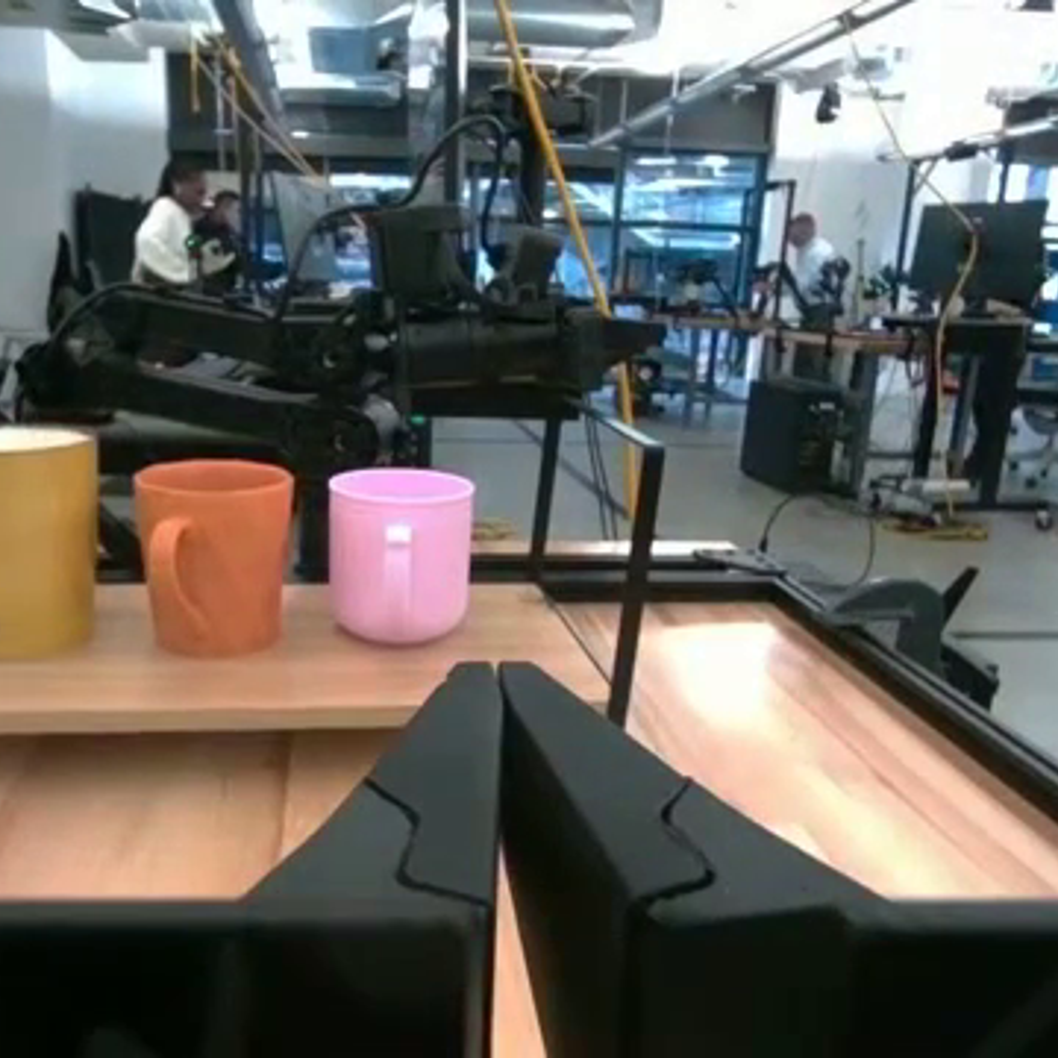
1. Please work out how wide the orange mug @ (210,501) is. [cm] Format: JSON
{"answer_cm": 7.9}
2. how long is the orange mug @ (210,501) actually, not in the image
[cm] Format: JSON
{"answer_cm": 11.5}
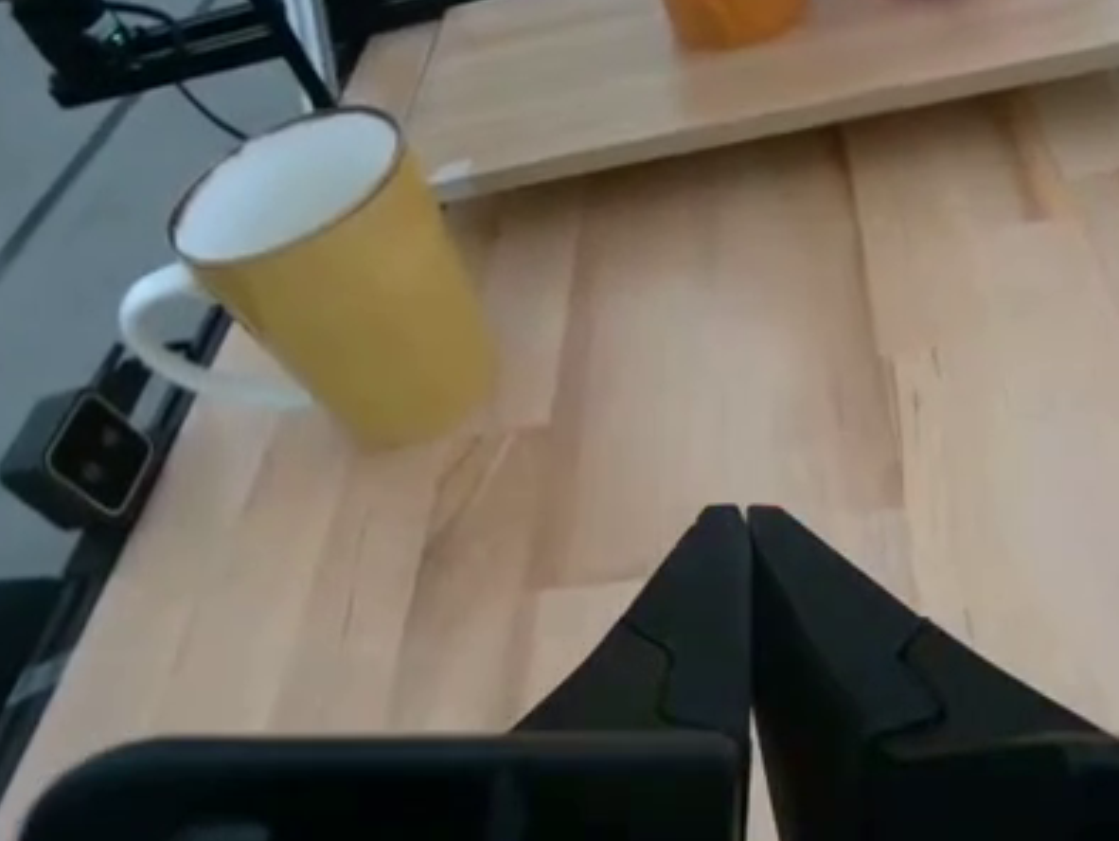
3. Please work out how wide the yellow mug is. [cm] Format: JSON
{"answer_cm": 12.9}
